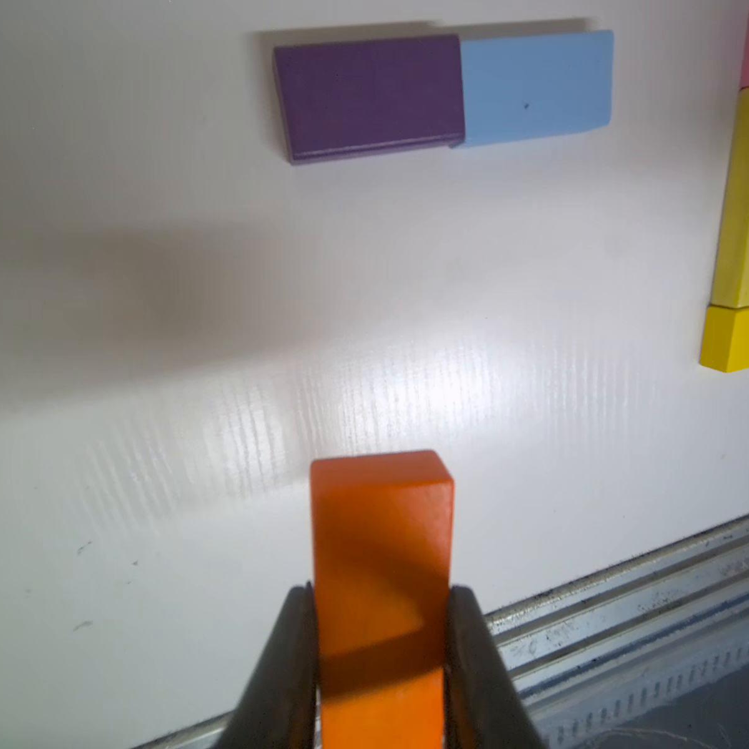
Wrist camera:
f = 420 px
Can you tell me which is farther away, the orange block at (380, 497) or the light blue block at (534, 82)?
The farther one is the light blue block.
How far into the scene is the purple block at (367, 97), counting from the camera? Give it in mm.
Its depth is about 132 mm.
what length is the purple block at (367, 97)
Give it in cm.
Somewhere around 5.9 cm.
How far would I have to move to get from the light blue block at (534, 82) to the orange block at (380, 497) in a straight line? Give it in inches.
5.6 in
